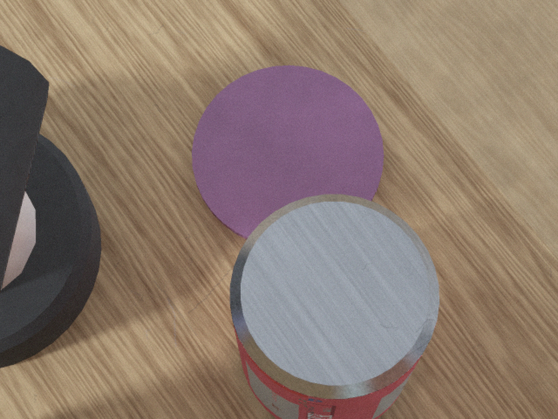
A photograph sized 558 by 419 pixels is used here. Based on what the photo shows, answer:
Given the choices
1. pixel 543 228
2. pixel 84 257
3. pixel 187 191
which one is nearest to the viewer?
pixel 84 257

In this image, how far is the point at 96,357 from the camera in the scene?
1.723ft

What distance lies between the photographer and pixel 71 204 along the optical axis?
0.51 meters

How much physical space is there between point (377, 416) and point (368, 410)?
1.67 inches

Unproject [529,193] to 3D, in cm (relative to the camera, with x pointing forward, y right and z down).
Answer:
(146.8, 30.6, -2.0)

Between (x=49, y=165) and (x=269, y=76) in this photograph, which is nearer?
(x=49, y=165)

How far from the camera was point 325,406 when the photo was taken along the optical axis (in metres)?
0.43

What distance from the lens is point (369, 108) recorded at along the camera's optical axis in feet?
1.82

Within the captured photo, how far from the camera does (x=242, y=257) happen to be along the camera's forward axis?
0.43 m

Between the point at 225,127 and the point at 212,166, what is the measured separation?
0.065 ft

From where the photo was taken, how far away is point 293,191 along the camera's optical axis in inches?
21.37

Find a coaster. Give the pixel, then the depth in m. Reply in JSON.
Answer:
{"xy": [283, 145], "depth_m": 0.550}

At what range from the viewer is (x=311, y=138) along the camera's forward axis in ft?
1.81

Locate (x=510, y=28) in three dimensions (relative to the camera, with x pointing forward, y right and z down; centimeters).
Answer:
(153.4, 29.5, -23.1)

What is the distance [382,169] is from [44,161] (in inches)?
5.93

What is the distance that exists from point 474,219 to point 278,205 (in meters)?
0.09

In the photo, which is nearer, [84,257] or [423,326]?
[423,326]

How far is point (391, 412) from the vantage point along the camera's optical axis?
0.52 m
